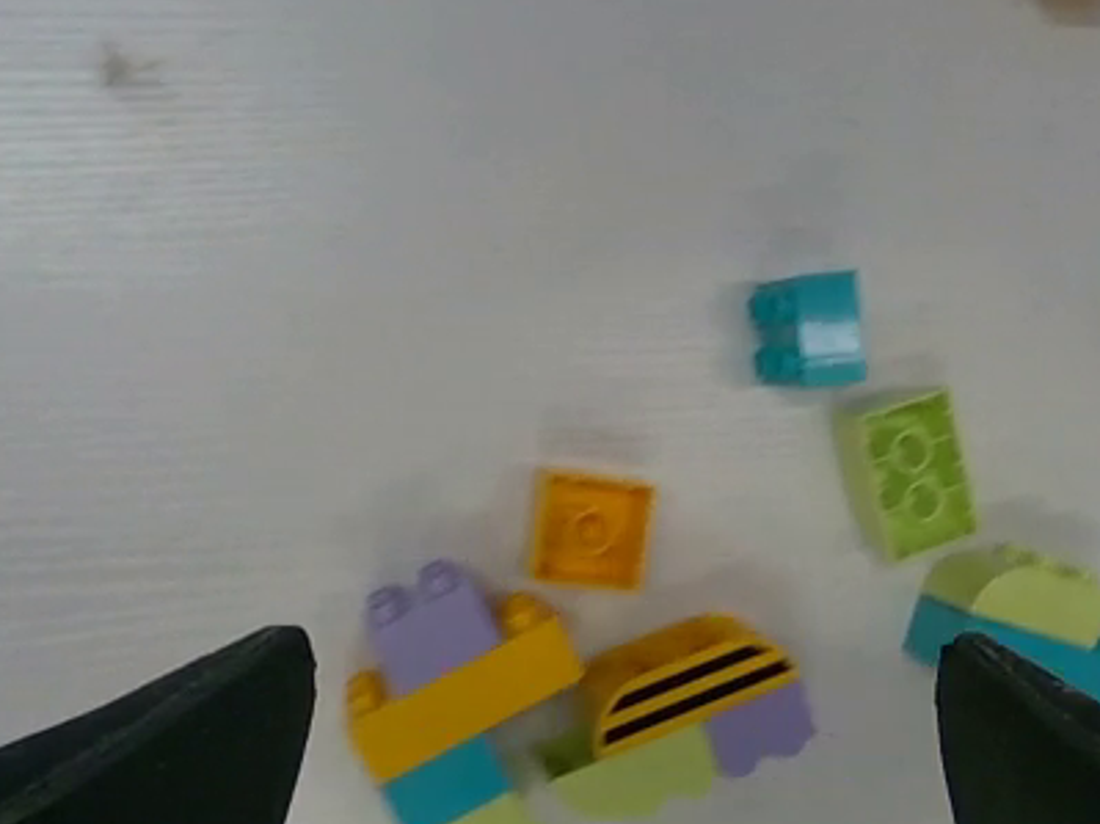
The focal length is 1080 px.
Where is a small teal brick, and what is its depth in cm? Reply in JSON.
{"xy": [461, 781], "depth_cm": 29.2}
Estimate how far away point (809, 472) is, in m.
0.34
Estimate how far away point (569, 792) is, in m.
0.30
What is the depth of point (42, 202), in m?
0.27
